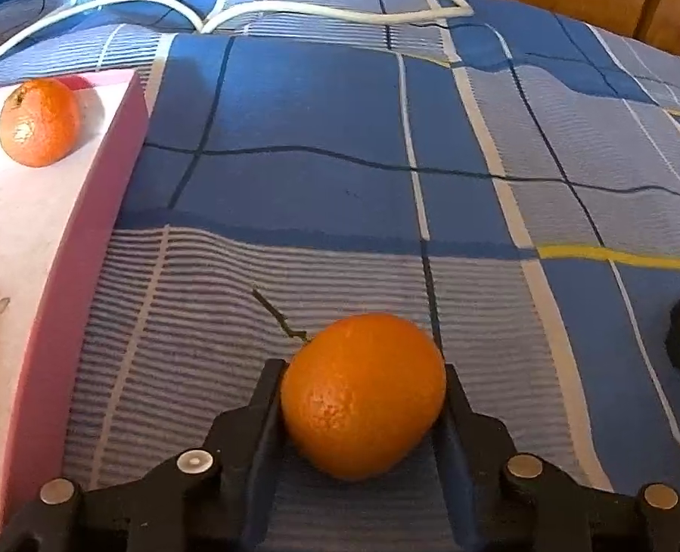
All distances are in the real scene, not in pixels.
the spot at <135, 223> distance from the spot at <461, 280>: 5 inches
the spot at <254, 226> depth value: 6 inches
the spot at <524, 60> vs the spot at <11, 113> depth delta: 5 inches
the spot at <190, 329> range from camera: 5 inches
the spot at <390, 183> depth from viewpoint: 7 inches
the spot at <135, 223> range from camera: 6 inches
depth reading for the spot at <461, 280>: 6 inches
